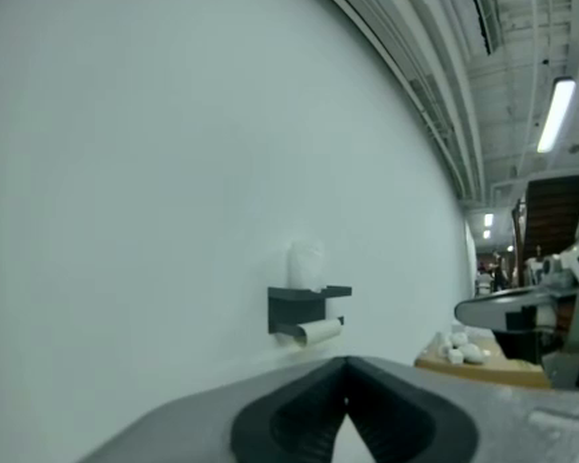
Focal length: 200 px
Question: Give a pixel on the holder, and its distance along the optical axis in centimetres. It may not be in the frame, in which case answer skip.
Answer: <293, 305>, 39 centimeters

